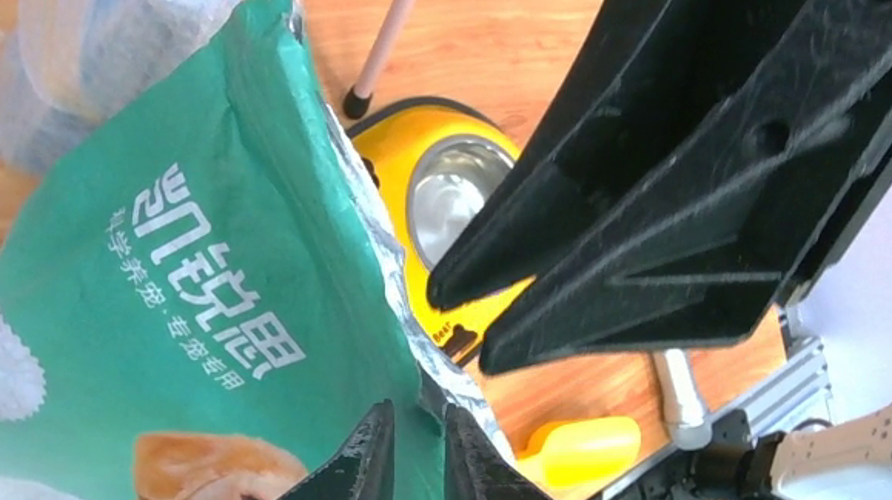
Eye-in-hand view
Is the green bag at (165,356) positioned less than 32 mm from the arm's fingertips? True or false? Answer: False.
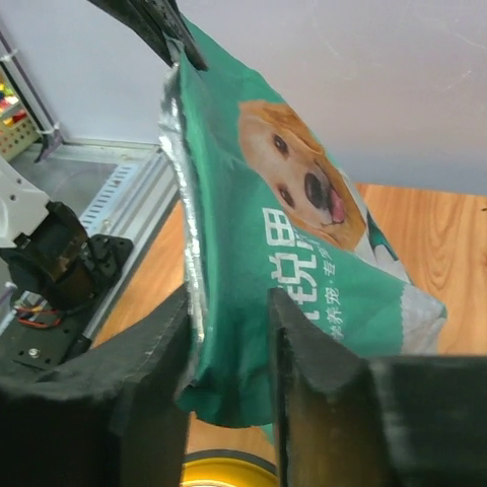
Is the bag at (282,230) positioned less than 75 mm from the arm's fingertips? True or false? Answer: True.
